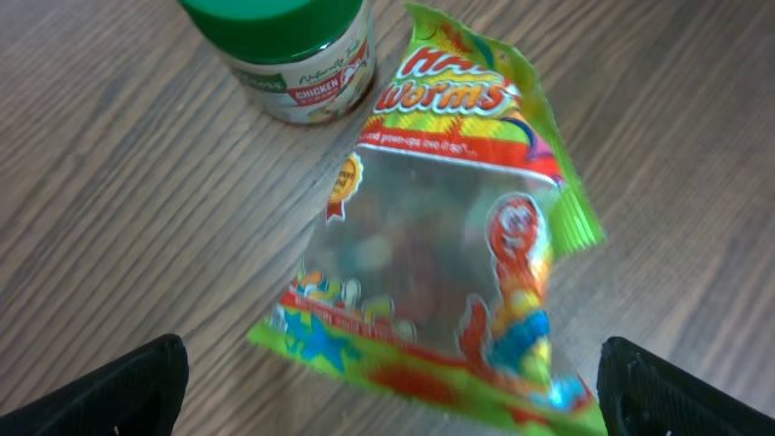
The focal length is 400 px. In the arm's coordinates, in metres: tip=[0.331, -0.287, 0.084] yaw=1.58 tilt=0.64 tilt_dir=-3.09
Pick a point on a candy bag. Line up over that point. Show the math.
Candy bag: pixel (409, 313)
Going straight down, the gripper lands at: (389, 337)
Error right in the picture ≈ 0.007 m
Error up in the picture ≈ 0.009 m
Picture right, in the arm's axes = (cos(yaw), sin(yaw)) = (cos(1.58), sin(1.58)) = (-0.009, 1.000)
Picture up, in the arm's axes = (-sin(yaw), cos(yaw)) = (-1.000, -0.009)
Move = error right × picture right + error up × picture up = 0.007 × (-0.009, 1.000) + 0.009 × (-1.000, -0.009) = (-0.009, 0.007) m
Target = tip + move = (0.331, -0.287) + (-0.009, 0.007) = (0.322, -0.280) m
Length of the move = √((-0.009)² + 0.007²) = 0.011 m
Lined up before moving (within 0.02 m)? 0.011 < 0.02, so yes
